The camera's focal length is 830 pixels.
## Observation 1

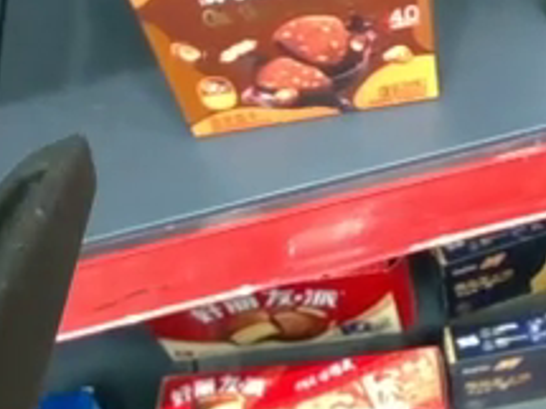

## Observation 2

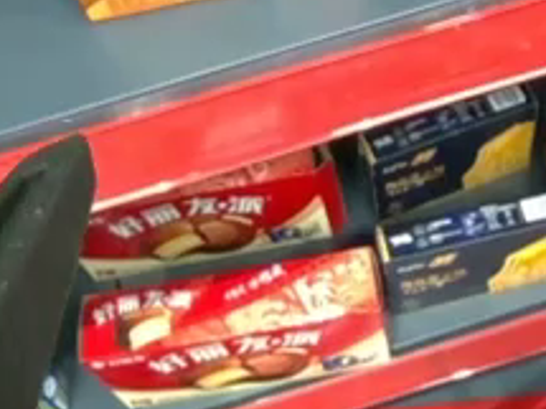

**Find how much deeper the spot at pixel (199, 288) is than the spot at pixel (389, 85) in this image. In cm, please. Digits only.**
28.6

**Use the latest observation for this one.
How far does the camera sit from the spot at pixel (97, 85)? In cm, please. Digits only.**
38.9

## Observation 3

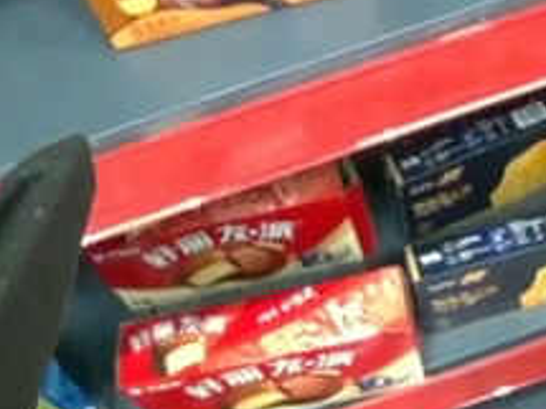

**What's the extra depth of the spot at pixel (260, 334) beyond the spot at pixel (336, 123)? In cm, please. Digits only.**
27.0

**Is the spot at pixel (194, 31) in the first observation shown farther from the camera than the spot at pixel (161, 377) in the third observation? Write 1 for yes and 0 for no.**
0

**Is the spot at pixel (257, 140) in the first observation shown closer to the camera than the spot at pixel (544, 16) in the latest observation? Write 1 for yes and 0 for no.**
0

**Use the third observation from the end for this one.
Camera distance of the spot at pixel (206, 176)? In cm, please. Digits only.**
43.8

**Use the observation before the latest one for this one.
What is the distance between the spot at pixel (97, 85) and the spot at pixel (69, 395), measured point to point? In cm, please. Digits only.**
44.6

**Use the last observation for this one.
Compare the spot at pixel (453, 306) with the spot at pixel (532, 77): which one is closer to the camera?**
spot at pixel (532, 77)

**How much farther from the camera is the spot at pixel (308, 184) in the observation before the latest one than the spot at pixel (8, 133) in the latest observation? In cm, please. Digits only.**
30.8

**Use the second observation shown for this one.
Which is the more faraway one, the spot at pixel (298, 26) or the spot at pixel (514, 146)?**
spot at pixel (514, 146)

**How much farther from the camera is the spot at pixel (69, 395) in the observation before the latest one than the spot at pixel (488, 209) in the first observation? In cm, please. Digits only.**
34.3

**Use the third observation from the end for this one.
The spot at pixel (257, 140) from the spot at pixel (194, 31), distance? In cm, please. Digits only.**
7.5

